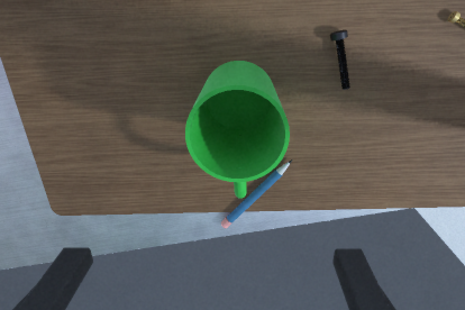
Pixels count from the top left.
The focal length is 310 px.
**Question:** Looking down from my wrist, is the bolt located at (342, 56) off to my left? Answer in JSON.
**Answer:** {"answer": false}

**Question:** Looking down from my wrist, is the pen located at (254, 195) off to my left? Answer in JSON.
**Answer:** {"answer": false}

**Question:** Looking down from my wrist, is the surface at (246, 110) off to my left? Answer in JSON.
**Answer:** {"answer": false}

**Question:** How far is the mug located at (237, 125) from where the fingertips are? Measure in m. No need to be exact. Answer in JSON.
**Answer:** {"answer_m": 0.22}

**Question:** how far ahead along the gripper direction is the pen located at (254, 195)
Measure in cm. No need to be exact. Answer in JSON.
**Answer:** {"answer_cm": 21}

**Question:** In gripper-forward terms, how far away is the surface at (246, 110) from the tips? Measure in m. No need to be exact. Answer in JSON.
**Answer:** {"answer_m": 0.22}

